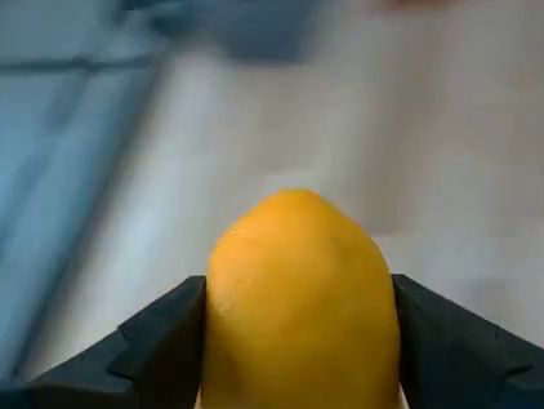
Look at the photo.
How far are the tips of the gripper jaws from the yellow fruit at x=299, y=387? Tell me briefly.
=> Straight-line range from the fingertips to the yellow fruit at x=299, y=387: 31 mm.
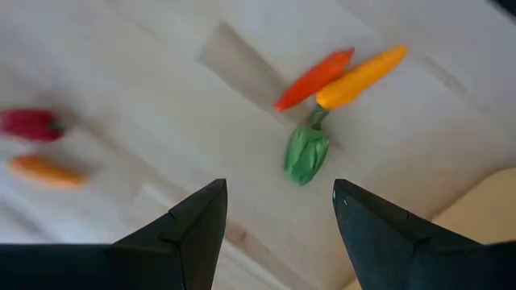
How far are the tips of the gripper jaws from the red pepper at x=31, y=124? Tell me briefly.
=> Straight-line range from the fingertips to the red pepper at x=31, y=124: 187 mm.
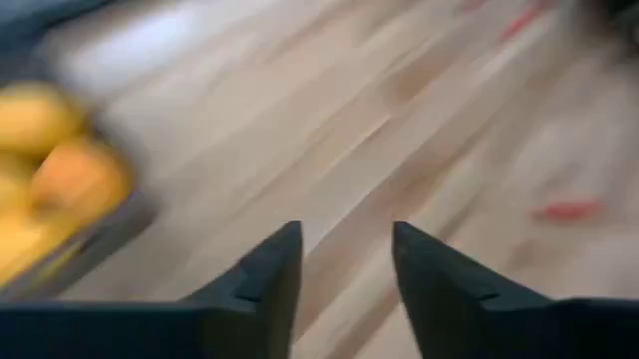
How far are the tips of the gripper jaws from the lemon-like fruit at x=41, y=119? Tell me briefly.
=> Straight-line range from the fingertips to the lemon-like fruit at x=41, y=119: 253 mm.
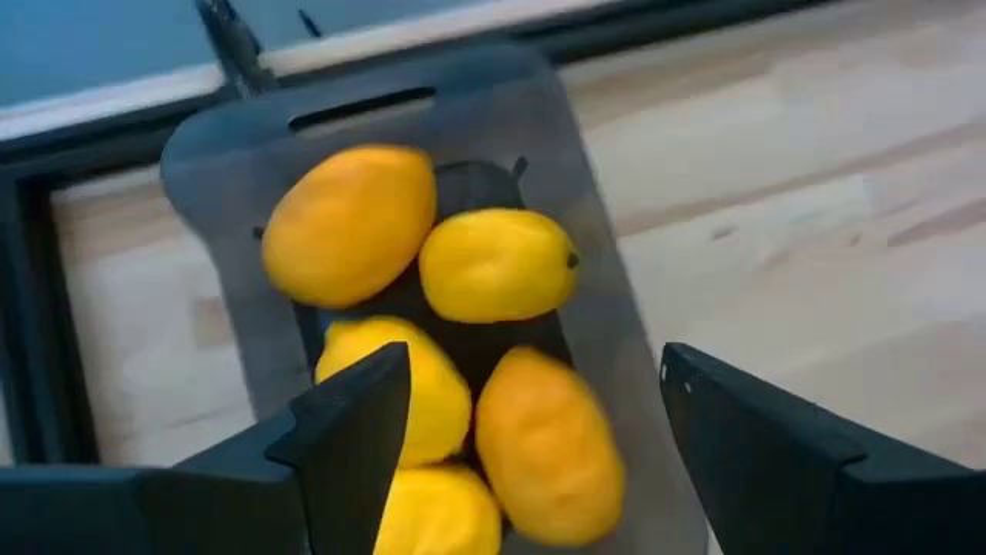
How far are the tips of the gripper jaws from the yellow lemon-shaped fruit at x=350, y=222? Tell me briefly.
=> Straight-line range from the fingertips to the yellow lemon-shaped fruit at x=350, y=222: 112 mm.
